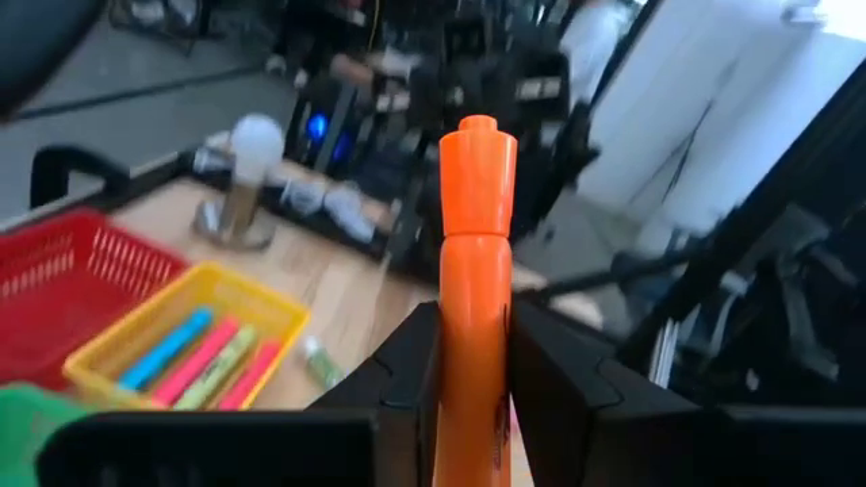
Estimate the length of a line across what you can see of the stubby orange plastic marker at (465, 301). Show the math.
Real size ~ 1.5 cm
Endpoints: (440, 301), (509, 302)
Apparent size = sqrt((509 - 440)**2 + (302 - 301)**2) = 69 px
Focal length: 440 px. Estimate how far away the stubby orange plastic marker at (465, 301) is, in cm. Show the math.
Distance = focal length * real size / apparent size = 440 * 1.5 / 69 = 9.6 cm
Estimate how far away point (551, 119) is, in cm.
38.9
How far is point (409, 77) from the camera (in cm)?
41.4
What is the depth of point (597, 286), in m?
0.625
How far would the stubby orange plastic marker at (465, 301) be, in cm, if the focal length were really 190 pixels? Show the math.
Distance = focal length * real size / apparent size = 190 * 1.5 / 69 = 4.1 cm
